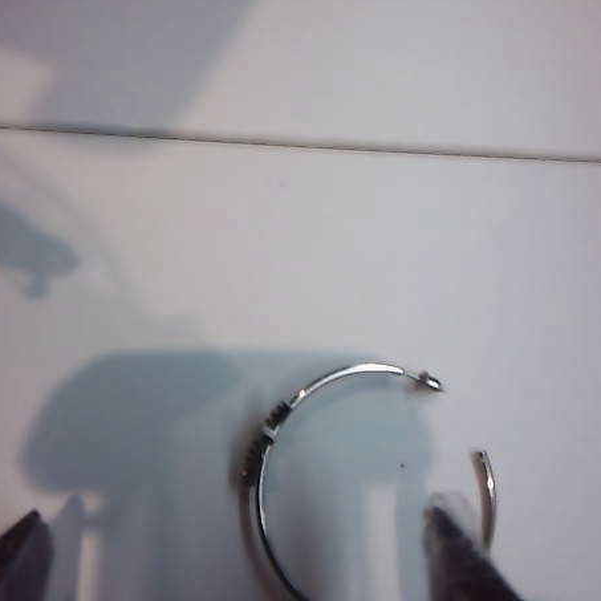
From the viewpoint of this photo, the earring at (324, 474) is thirteen centimetres away.
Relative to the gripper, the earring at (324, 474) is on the right.
